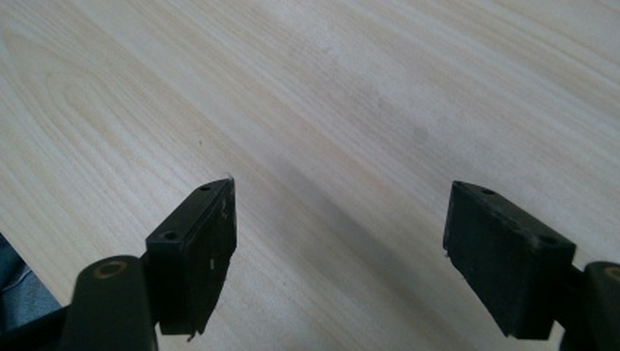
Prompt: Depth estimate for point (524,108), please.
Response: It's roughly 12.8 centimetres from the lens.

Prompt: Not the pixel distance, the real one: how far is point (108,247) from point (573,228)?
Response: ~19.3 centimetres

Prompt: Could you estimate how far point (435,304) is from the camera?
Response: Its depth is about 12.1 centimetres.

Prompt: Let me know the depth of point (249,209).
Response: Close to 13.7 centimetres.

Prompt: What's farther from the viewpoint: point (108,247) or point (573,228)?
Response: Point (108,247) is deeper.

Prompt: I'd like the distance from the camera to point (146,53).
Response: I'd estimate 15.8 centimetres.

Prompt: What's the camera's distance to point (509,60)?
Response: It's 13.2 centimetres away.

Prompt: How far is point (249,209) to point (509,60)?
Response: They're about 12.6 centimetres apart.

